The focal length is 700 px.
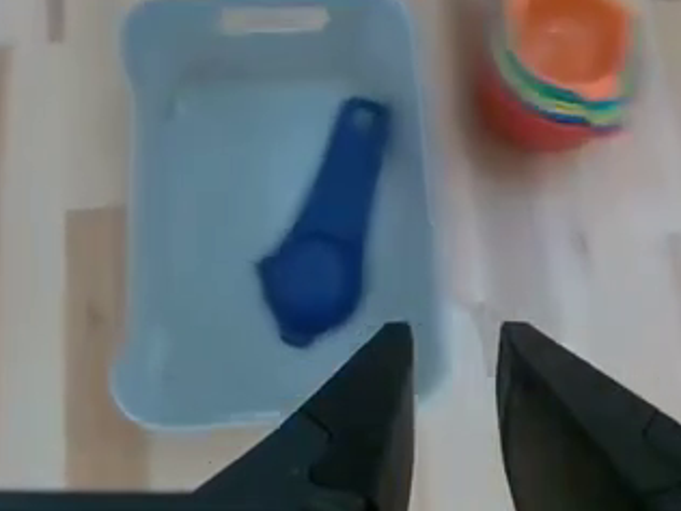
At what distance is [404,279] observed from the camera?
0.382 meters

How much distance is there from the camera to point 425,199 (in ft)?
1.285

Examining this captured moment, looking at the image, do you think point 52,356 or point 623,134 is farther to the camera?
point 623,134

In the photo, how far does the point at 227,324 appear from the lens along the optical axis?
374mm

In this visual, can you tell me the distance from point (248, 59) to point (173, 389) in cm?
18.7

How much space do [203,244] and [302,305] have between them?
0.205ft

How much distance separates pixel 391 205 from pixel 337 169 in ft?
0.118

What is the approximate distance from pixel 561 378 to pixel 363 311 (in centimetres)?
29.4

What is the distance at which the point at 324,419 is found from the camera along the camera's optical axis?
2.92 inches

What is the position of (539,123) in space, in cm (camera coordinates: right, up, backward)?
(10.2, 6.7, -35.4)

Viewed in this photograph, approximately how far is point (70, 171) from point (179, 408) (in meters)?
0.141

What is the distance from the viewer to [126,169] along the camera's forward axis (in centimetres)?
39.2

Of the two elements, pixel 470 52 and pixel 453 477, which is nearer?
pixel 453 477

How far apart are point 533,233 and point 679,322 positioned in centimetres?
9.4

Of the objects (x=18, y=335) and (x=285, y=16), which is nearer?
(x=18, y=335)

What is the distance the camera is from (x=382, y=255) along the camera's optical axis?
384 mm

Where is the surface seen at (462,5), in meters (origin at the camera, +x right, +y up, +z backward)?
(0.074, 0.151, -0.420)

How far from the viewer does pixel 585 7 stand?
35.2 cm

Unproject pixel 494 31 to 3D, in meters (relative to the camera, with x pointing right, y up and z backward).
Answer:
(0.079, 0.114, -0.353)

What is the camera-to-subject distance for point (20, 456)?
35.8 cm

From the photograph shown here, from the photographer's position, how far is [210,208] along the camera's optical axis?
15.28 inches
